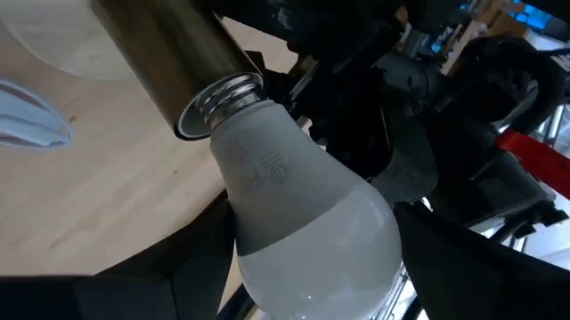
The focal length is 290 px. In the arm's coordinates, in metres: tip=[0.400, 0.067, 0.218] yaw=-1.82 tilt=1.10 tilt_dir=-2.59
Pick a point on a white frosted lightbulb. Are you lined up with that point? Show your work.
White frosted lightbulb: at (294, 204)
Where the gripper would land if it went straight down: (6, 9)
Offset right in the picture ≈ -0.011 m, after correcting for the viewing angle (in raw pixels, the point is right of the landing spot)
Offset up in the picture ≈ 0.022 m, after correcting for the viewing angle (in raw pixels, the point is below the landing spot)
Picture right, in the arm's axes = (cos(yaw), sin(yaw)) = (cos(-1.82), sin(-1.82)) = (-0.247, -0.969)
Picture up, in the arm's axes = (-sin(yaw), cos(yaw)) = (0.969, -0.247)
Move = offset right × picture right + offset up × picture up = -0.011 × (-0.247, -0.969) + 0.022 × (0.969, -0.247) = (0.024, 0.005) m
New position = tip + move = (0.400, 0.067) + (0.024, 0.005) = (0.424, 0.072) m
Length of the move = √(0.024² + 0.005²) = 0.025 m
Lined up (within 0.02 m)? 0.025 ≥ 0.02, so no
